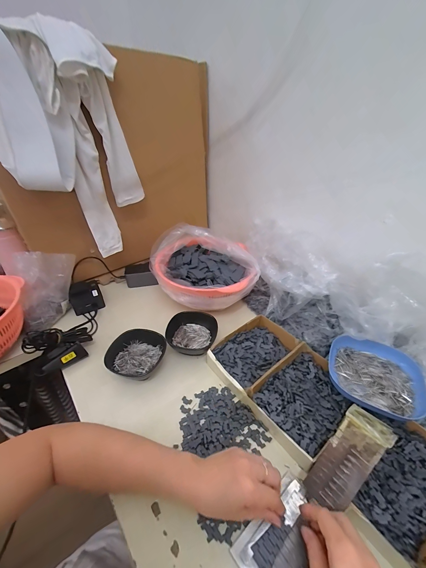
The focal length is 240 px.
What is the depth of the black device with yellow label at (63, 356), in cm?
47.2
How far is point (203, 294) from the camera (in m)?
0.550
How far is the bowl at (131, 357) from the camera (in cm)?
48.1
